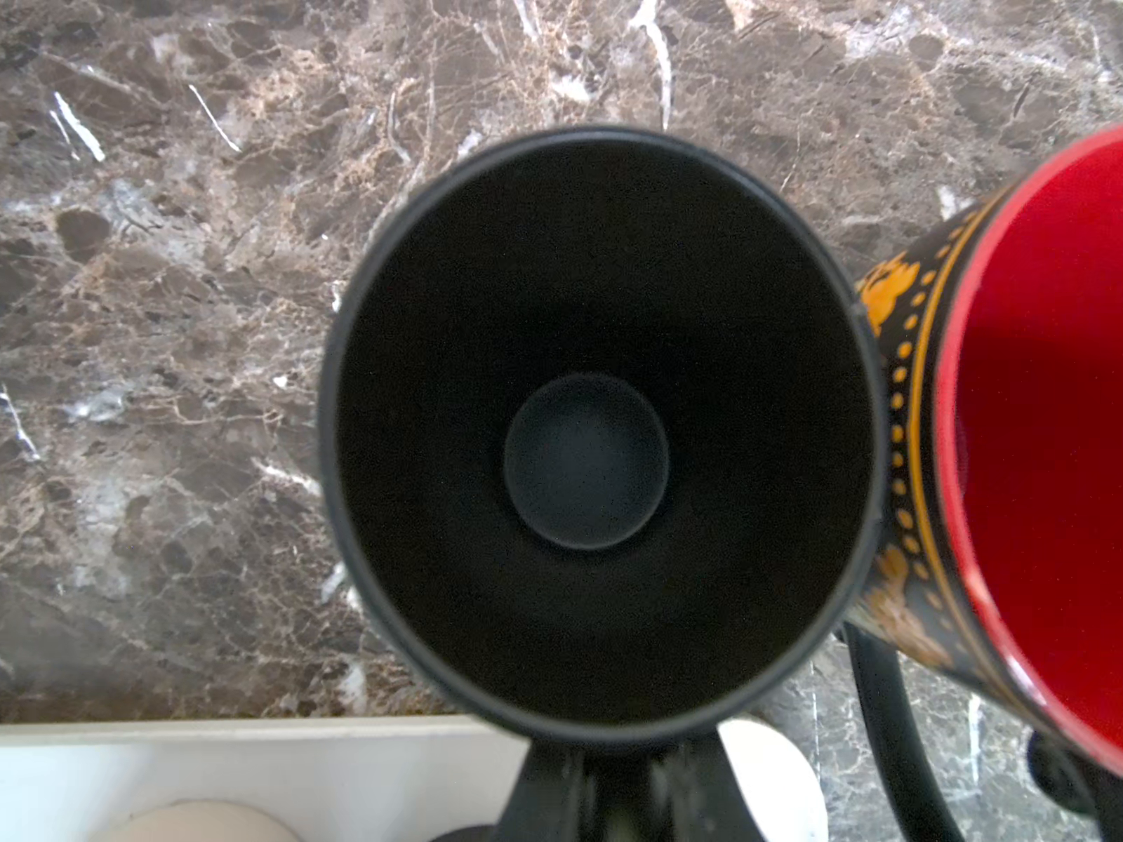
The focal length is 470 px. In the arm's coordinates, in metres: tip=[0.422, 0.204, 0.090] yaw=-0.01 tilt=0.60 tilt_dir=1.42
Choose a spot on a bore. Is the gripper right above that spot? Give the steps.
Bore: at (595, 437)
Spot straight below the gripper: (622, 685)
Offset right in the picture ≈ -0.004 m
Offset up in the picture ≈ 0.051 m
Picture right, in the arm's axes = (cos(yaw), sin(yaw)) = (cos(-0.01), sin(-0.01)) = (1.000, -0.010)
Picture up, in the arm's axes = (-sin(yaw), cos(yaw)) = (0.010, 1.000)
Move = offset right × picture right + offset up × picture up = -0.004 × (1.000, -0.010) + 0.051 × (0.010, 1.000) = (-0.003, 0.051) m
Target = tip + move = (0.422, 0.204) + (-0.003, 0.051) = (0.419, 0.255) m
Distance to move = √((-0.003)² + 0.051²) = 0.051 m
Lined up (within 0.02 m)? 0.051 ≥ 0.02, so no
